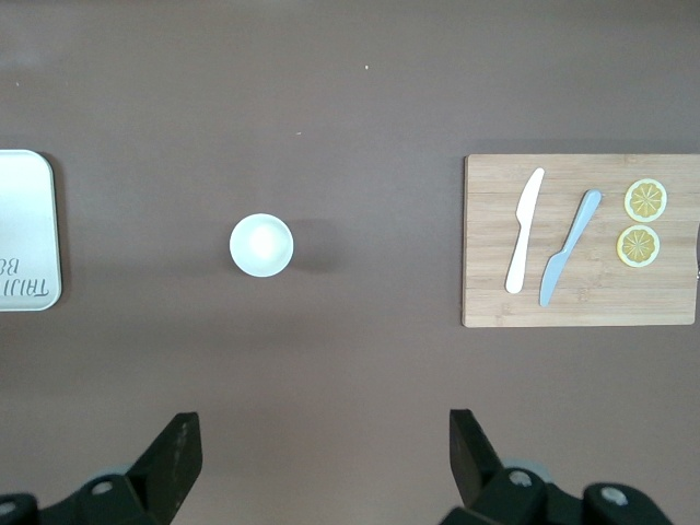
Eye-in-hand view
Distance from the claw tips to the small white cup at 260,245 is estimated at 14 inches.
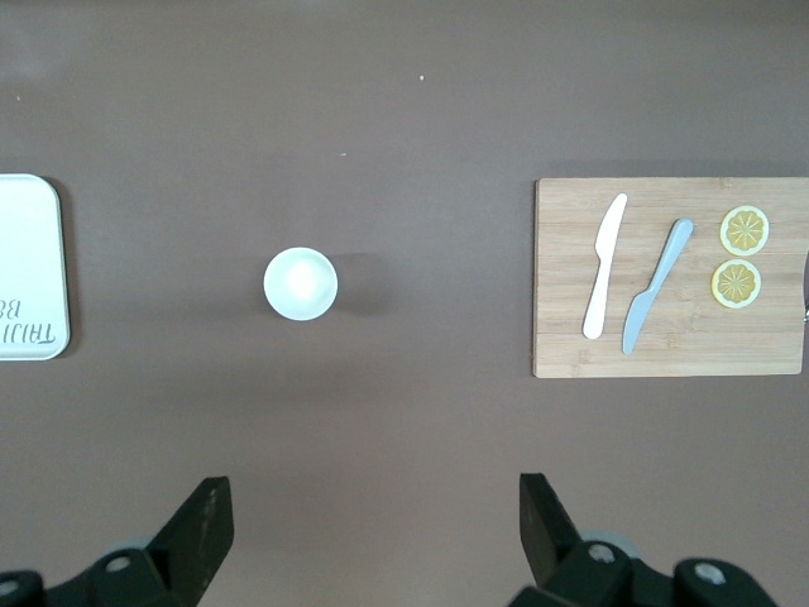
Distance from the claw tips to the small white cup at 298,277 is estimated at 15 inches.
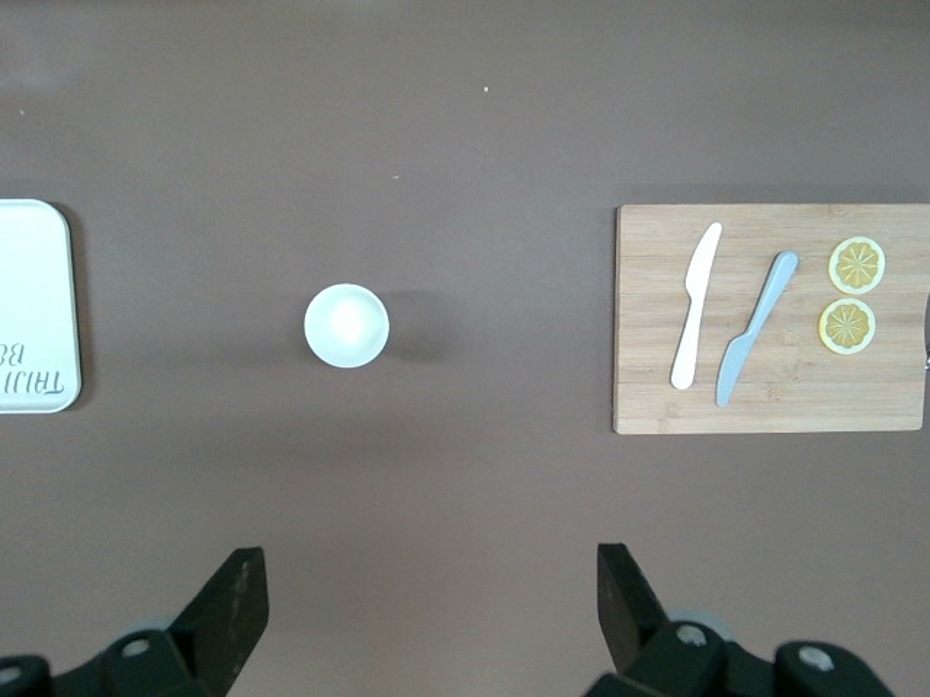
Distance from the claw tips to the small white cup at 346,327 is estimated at 14 inches.
